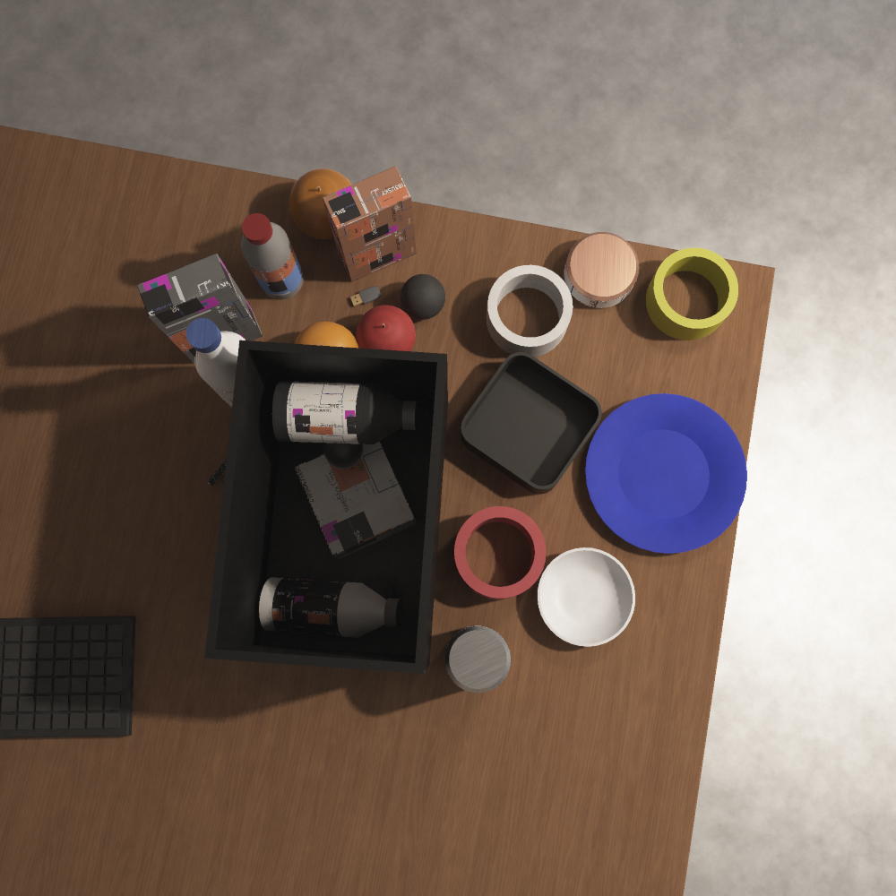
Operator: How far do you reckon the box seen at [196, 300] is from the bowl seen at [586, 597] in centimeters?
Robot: About 53.2 cm apart.
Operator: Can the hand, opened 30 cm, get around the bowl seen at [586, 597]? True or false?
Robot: true
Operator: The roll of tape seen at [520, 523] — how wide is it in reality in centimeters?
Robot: Approximately 9.9 cm.
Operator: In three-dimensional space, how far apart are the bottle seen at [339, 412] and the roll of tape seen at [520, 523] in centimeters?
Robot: Around 24.1 cm.
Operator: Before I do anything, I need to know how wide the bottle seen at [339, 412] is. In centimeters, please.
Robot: It's about 6.1 cm across.
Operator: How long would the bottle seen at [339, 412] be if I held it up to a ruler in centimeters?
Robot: Approximately 14.8 cm.
